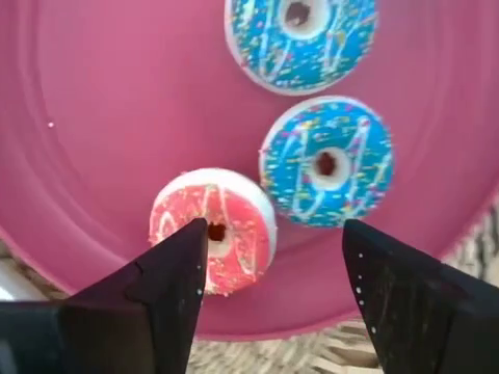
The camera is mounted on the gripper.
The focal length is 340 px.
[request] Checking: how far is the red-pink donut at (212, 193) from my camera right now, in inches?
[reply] It's 4.5 inches away.
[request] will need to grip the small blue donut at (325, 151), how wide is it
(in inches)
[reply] About 1.8 inches, judging by the image.
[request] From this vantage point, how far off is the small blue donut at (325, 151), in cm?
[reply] Estimated at 11.9 centimeters.
